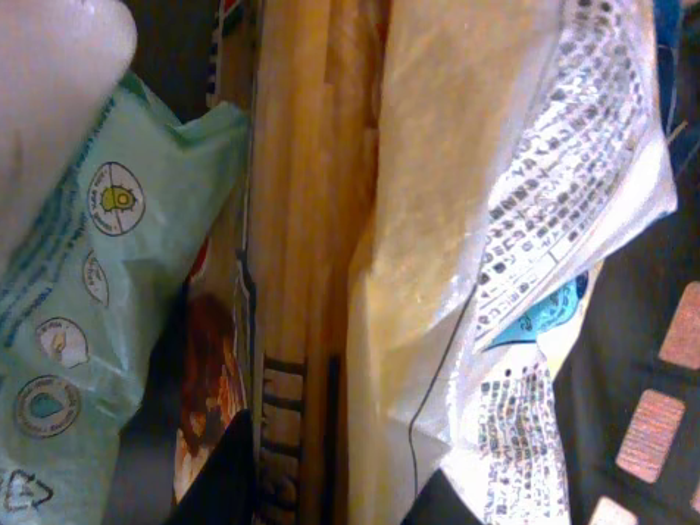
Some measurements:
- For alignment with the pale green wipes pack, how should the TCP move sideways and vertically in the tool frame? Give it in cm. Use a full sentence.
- In the plane normal to the approach direction, the tool must move to align with the pale green wipes pack by 5.2 cm to the left and 2.0 cm up.
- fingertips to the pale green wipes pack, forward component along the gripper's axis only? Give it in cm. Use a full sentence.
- Along the gripper's pointing direction, the pale green wipes pack lies ahead of the fingertips by 1.4 cm.
